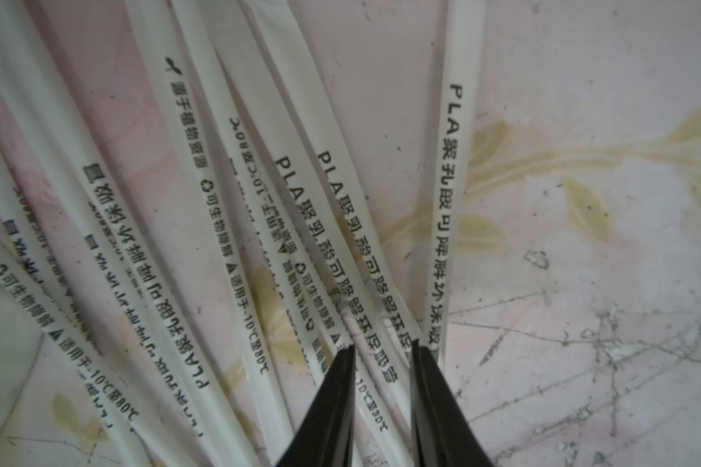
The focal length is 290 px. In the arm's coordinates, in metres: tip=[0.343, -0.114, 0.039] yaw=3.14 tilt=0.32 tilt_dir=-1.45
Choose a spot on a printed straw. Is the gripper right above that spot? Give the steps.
Printed straw: pixel (381, 303)
Spot straight below the gripper: (387, 328)
Gap right in the image: about -0.002 m
Gap up in the image: about 0.010 m
Image right, in the arm's axes = (cos(yaw), sin(yaw)) = (cos(3.14), sin(3.14)) = (-1.000, 0.002)
Image up, in the arm's axes = (-sin(yaw), cos(yaw)) = (-0.002, -1.000)
Move = gap right * image right + gap up * image up = -0.002 * (-1.000, 0.002) + 0.010 * (-0.002, -1.000) = (0.002, -0.010) m
Target = tip + move = (0.343, -0.114) + (0.002, -0.010) = (0.345, -0.124) m
Length of the move = sqrt(0.002^2 + (-0.010)^2) = 0.010 m
Lined up (within 0.02 m)? 0.010 < 0.02, so yes
